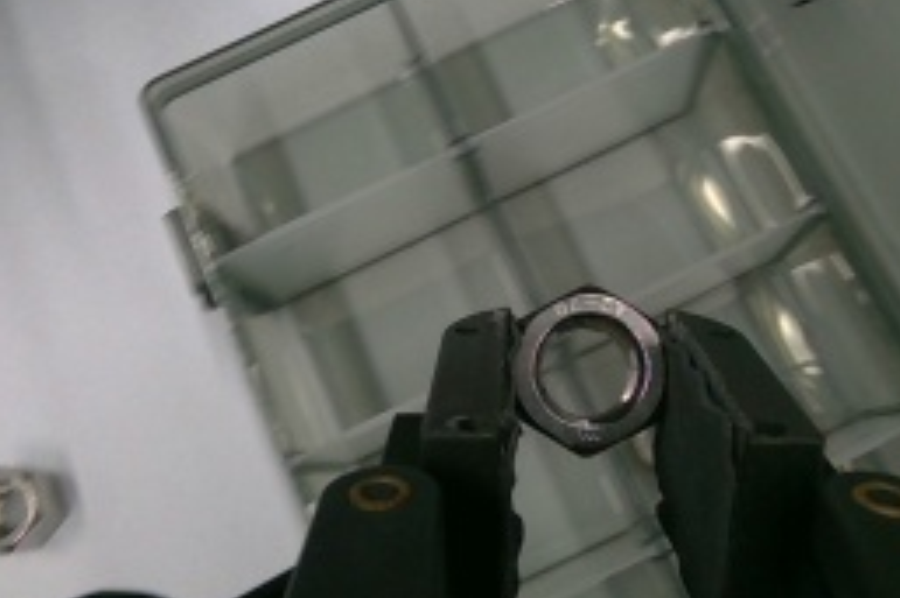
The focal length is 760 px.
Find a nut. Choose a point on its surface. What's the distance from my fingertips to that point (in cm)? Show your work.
Where the fingertips would meet: at (570, 358), depth ≈ 11.2 cm
Nut: at (12, 512), depth ≈ 20.5 cm
Ahead = object depth - fingertip depth = 20.5 - 11.2 = 9.3 cm
Right of the fingertips ≈ -14.4 cm
Down from the fingertips ≈ 4.7 cm
Total distance = √(ahead² + right² + down²) = √(9.3² + (-14.4)² + 4.7²) = 17.8 cm
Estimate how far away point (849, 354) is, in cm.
19.5
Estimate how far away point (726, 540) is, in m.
0.07
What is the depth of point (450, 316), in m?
0.21
